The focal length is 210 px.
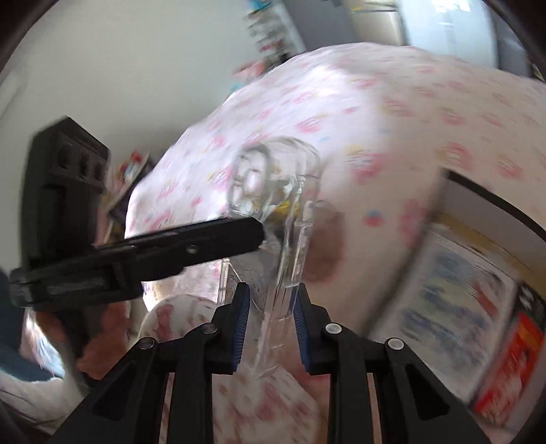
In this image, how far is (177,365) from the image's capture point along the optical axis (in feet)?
0.184

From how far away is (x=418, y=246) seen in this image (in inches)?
8.96

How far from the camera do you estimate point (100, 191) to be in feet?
0.400

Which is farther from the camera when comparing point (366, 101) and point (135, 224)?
point (135, 224)

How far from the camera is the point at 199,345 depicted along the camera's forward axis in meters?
0.068

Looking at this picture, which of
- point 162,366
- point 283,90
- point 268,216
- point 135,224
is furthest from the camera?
point 283,90

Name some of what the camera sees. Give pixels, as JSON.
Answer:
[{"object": "box", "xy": [494, 205]}]

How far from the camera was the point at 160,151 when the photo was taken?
1.743 m

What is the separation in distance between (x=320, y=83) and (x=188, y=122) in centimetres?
162.0

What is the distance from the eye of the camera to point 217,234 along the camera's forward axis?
101mm

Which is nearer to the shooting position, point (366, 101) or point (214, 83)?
point (366, 101)

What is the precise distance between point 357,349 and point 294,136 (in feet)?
1.710

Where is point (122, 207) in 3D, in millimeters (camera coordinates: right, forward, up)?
(-1059, 1244, 171)

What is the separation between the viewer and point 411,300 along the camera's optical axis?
20.0cm

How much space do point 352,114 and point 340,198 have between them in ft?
0.839

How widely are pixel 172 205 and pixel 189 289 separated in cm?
27.3

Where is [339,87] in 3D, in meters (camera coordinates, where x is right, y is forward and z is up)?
(0.209, 0.505, 0.436)

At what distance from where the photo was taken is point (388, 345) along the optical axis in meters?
0.064
